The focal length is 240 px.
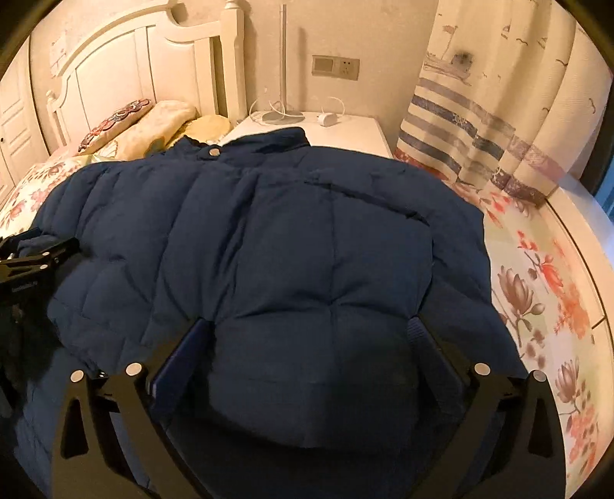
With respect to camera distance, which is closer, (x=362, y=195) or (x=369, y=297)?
(x=369, y=297)

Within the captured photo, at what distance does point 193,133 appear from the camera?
686 mm

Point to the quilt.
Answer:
[545, 292]

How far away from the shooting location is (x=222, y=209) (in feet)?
0.443

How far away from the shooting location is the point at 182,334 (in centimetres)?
10.7

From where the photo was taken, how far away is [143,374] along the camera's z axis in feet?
0.198

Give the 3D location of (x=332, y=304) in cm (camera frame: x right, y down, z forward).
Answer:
(1.2, 2.4, 11.3)

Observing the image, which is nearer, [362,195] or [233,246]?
[233,246]

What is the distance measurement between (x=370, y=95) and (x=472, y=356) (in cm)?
91.6

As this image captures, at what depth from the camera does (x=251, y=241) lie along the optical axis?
126 mm

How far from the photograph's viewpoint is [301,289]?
0.110 meters

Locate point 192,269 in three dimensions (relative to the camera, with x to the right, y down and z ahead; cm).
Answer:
(-6.4, 0.8, 12.1)

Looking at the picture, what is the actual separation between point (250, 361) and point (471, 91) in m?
0.684

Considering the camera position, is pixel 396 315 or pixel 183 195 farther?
pixel 183 195

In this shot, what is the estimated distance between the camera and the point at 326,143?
2.002 ft

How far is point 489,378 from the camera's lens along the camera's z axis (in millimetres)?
56

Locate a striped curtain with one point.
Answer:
[480, 127]

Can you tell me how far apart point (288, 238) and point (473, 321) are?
0.362 ft

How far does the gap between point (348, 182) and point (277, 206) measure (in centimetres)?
5.6
